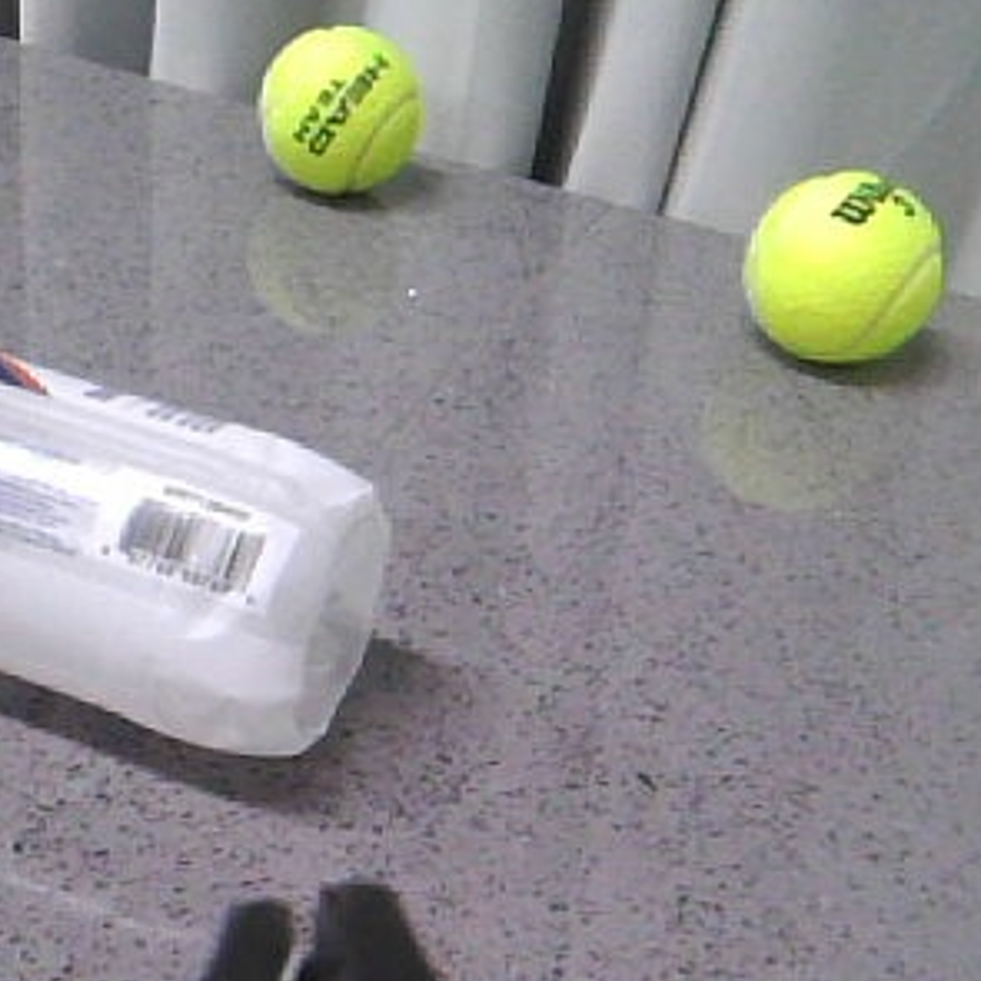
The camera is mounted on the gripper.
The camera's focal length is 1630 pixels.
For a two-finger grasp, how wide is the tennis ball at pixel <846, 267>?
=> 6.6 cm
